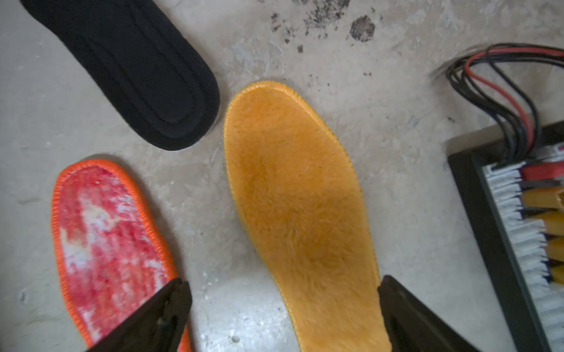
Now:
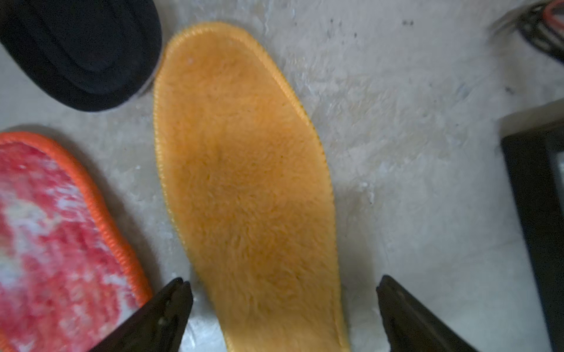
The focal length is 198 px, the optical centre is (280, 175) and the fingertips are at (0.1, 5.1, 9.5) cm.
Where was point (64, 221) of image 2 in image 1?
[121, 221]
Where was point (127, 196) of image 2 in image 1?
[164, 203]
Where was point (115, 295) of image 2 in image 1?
[153, 275]
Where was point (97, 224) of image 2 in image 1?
[143, 222]
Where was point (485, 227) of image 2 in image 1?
[440, 227]
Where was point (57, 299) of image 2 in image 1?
[112, 278]
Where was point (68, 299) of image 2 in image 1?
[119, 278]
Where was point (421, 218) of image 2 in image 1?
[386, 220]
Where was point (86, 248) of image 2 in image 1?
[135, 240]
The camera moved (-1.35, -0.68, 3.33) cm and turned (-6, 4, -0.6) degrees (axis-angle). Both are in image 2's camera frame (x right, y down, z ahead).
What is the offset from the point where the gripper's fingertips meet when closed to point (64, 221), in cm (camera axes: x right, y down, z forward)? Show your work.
In image 1: (121, 221)
Lens distortion: small
With the camera's turn undone = (121, 221) rotated by (6, -4, 0.6) degrees = (100, 200)
Shift in x = 100 − 64 = 36 px
Pixels from centre = 100 − 280 = -180 px
Depth = (focal length × move right − pixels from centre × move ahead) ÷ shift = (198 × (-1.35) − (-180) × 3.33) ÷ 36 = (-267.3 − (-599.4)) ÷ 36 = 332.1 ÷ 36 = 9.2 cm
Right of the camera = (x − centre x) × depth ÷ focal length = (64 − 280) × 9.2 ÷ 198 = -10.0 cm
Down from the camera = (y − centre y) × depth ÷ focal length = (221 − 175) × 9.2 ÷ 198 = 2.1 cm
From the fingertips = (right, down, depth) − fingertips = (-10.0, 2.1, 9.2) − (0.1, 5.1, 9.5) = (-10.1, -3.0, -0.3) cm
Between the fingers? no
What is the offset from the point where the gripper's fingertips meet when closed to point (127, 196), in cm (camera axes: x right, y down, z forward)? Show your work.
In image 1: (164, 203)
Lens distortion: small
With the camera's turn undone = (164, 203) rotated by (6, -4, 0.6) degrees = (146, 182)
Shift in x = 146 − 127 = 19 px
Pixels from centre = 146 − 280 = -134 px
Depth = (focal length × move right − pixels from centre × move ahead) ÷ shift = (198 × (-1.35) − (-134) × 3.33) ÷ 19 = (-267.3 − (-446.22)) ÷ 19 = 178.92 ÷ 19 = 9.4 cm
Right of the camera = (x − centre x) × depth ÷ focal length = (127 − 280) × 9.4 ÷ 198 = -7.3 cm
Down from the camera = (y − centre y) × depth ÷ focal length = (196 − 175) × 9.4 ÷ 198 = 1.0 cm
From the fingertips = (right, down, depth) − fingertips = (-7.3, 1.0, 9.4) − (0.1, 5.1, 9.5) = (-7.4, -4.1, -0.1) cm
Between the fingers? no
